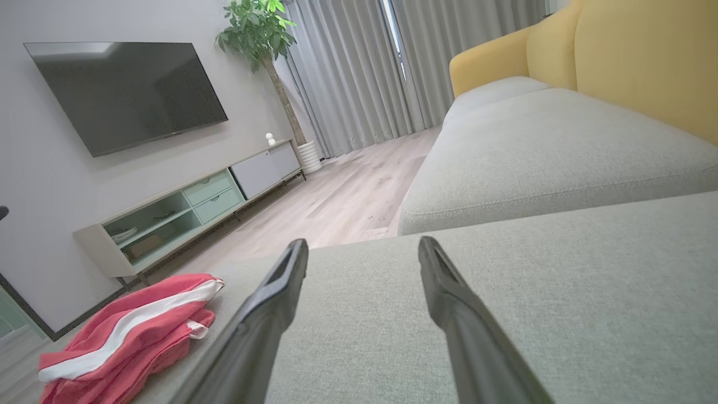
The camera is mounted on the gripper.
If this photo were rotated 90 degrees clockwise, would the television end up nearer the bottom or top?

Top.

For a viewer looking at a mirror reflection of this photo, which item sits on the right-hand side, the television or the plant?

The television.

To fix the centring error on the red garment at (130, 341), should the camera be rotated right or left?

Left.

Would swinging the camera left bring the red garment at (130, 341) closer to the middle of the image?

Yes.

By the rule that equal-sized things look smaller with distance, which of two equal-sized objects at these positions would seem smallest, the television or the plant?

The plant.

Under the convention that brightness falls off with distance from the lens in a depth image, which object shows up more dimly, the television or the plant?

The plant.

